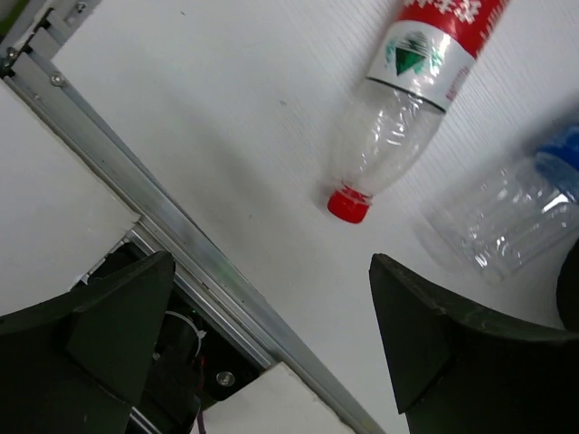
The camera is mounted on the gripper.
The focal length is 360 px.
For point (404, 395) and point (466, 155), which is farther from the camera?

Point (466, 155)

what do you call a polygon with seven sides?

a polygon with seven sides is called a heptagon.

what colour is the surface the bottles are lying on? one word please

white

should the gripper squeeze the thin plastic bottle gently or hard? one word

gently

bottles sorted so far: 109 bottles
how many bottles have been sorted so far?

109 bottles

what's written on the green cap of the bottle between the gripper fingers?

the cap on that bottle is actually red, and no writing can be made out on it.

